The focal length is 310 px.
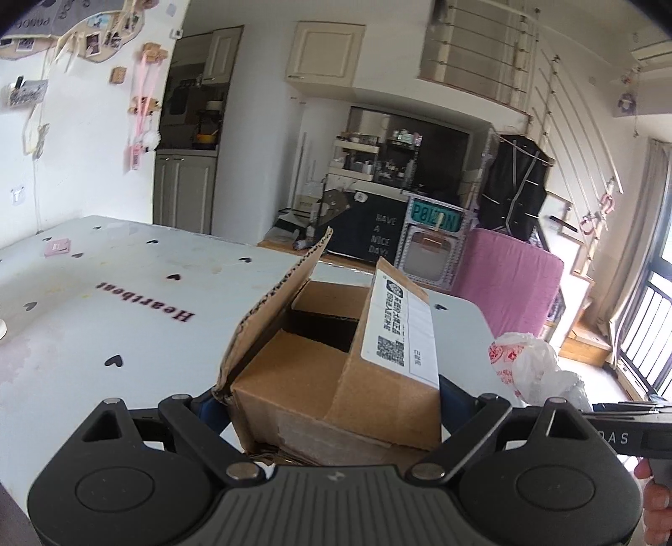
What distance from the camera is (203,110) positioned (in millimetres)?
1955

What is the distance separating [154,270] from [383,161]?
184.9cm

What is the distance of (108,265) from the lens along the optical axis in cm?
51.1

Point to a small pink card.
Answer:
[58, 247]

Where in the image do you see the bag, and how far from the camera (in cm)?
[529,370], 20.7 cm

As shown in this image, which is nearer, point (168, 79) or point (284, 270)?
point (284, 270)

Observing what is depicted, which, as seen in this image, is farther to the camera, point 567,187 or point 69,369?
point 567,187

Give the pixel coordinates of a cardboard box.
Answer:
(336,378)

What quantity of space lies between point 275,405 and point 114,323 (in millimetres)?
392

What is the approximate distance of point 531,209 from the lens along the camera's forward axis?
5.449 feet

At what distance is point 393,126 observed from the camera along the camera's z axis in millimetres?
2053

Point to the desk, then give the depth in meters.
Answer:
(105,303), 0.400 meters

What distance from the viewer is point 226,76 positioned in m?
1.734

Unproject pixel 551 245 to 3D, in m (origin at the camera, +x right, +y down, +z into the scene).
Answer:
(1.473, -0.401, 1.757)

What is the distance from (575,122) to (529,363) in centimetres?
225.4

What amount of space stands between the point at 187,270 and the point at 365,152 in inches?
70.30

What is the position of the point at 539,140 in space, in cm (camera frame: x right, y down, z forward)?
(131.8, -106.1, 150.4)

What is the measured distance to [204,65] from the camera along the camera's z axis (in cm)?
179.5

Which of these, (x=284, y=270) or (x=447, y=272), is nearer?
(x=284, y=270)

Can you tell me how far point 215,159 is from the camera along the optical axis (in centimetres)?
201.8

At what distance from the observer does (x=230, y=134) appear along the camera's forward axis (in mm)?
1914
